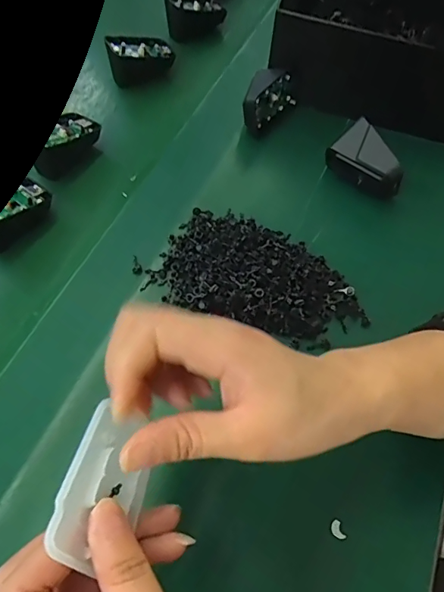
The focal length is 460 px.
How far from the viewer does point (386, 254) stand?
1.494 ft

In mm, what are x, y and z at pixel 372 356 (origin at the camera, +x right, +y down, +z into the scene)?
(80, 33, 243)

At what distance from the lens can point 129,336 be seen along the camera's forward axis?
19.8cm

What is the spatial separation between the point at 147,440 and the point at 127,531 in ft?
0.12

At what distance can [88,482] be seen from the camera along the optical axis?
0.640ft

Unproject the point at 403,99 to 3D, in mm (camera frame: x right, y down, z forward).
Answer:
(171, -185, 428)

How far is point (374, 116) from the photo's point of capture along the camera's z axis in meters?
0.45

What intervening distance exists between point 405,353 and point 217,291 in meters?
0.14

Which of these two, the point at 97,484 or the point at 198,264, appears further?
the point at 198,264

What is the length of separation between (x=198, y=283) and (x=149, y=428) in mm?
164

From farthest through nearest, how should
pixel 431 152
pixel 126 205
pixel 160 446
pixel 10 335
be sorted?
pixel 431 152, pixel 126 205, pixel 10 335, pixel 160 446

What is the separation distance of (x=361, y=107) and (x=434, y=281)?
186 millimetres

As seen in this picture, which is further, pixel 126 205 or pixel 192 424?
pixel 126 205

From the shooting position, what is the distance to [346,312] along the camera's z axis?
347 mm

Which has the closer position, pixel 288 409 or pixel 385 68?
pixel 288 409

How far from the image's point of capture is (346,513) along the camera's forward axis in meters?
0.29

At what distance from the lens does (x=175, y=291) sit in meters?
0.35

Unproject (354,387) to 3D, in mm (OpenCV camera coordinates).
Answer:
(63, 44, 218)

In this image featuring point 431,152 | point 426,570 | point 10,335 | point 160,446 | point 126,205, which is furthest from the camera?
point 431,152

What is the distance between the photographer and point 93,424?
20.4 cm

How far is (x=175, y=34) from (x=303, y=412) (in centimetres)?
48.1

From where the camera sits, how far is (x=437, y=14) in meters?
0.49

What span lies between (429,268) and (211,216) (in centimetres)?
22.7
